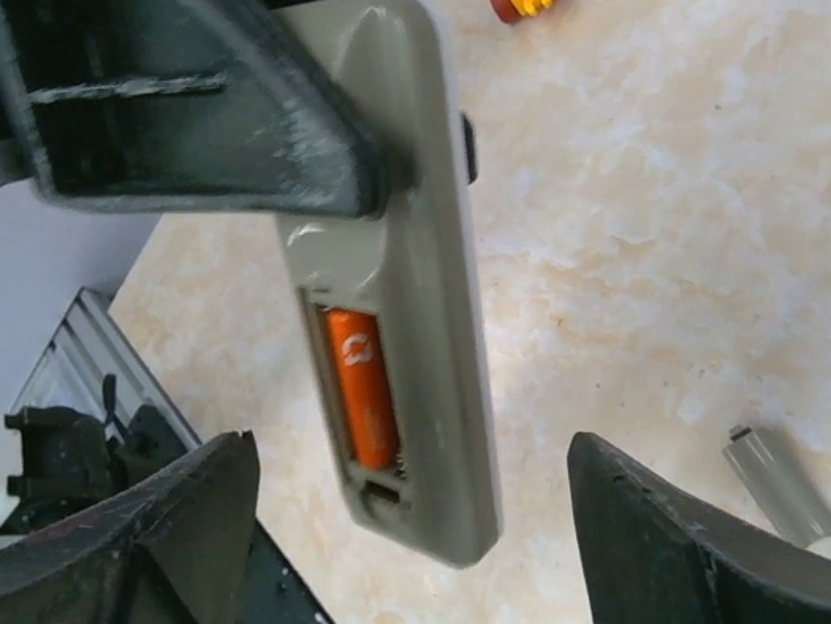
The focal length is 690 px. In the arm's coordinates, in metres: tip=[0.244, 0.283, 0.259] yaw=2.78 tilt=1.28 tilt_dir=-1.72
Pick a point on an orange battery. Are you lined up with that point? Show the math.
Orange battery: pixel (353, 327)
Spot straight below the gripper: (422, 450)
Error right in the image ~ -0.005 m
Error up in the image ~ 0.024 m
Image right, in the arm's axes = (cos(yaw), sin(yaw)) = (cos(2.78), sin(2.78)) = (-0.935, 0.354)
Image up, in the arm's axes = (-sin(yaw), cos(yaw)) = (-0.354, -0.935)
Move = error right * image right + error up * image up = -0.005 * (-0.935, 0.354) + 0.024 * (-0.354, -0.935) = (-0.004, -0.024) m
New position = tip + move = (0.244, 0.283) + (-0.004, -0.024) = (0.240, 0.259) m
Distance to move = sqrt((-0.004)**2 + (-0.024)**2) = 0.024 m
Lined up (within 0.02 m)? 0.024 >= 0.02, so no
